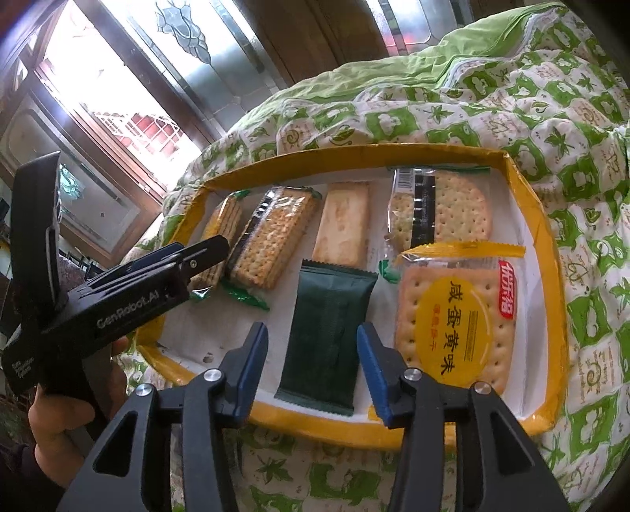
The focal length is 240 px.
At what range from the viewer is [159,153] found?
2.785 m

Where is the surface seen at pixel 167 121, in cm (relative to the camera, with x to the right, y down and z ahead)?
(-241.3, -237.4, 293.6)

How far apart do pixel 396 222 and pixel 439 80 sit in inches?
11.34

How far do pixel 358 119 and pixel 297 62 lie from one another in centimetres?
80.2

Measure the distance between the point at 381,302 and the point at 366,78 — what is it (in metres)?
0.375

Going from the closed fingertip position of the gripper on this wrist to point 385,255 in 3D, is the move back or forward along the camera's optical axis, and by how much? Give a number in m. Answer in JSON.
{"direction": "forward", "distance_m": 0.027}

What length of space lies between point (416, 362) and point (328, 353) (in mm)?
54

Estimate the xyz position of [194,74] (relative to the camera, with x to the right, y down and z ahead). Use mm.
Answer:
(-534, -860, 735)

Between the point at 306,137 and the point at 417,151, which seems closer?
the point at 417,151

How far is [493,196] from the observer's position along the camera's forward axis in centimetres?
13.2

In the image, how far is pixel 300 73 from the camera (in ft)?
2.358

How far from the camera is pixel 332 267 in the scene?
162 mm

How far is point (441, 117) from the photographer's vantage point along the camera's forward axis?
0.530ft

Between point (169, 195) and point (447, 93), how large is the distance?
431 millimetres

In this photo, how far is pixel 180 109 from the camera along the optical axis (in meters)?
0.897

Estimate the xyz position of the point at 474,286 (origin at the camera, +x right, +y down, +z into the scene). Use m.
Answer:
(0.082, 0.011, 0.103)

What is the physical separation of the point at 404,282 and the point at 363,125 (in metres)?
0.147

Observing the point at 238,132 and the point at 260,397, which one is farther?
the point at 238,132

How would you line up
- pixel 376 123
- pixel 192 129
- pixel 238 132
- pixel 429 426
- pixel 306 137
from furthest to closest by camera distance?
pixel 192 129 → pixel 238 132 → pixel 306 137 → pixel 376 123 → pixel 429 426

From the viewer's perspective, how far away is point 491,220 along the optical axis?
0.417 feet

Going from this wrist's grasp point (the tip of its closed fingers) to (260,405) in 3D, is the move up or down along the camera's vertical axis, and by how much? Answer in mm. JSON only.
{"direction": "down", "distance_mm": 42}

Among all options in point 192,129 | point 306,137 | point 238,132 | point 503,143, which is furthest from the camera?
point 192,129

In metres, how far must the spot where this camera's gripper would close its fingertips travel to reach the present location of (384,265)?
0.061

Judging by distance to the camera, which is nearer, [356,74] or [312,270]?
[312,270]

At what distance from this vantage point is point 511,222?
0.126 metres

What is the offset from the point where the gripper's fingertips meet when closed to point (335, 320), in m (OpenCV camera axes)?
(0.012, -0.003, 0.014)

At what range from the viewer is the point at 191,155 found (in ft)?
7.303
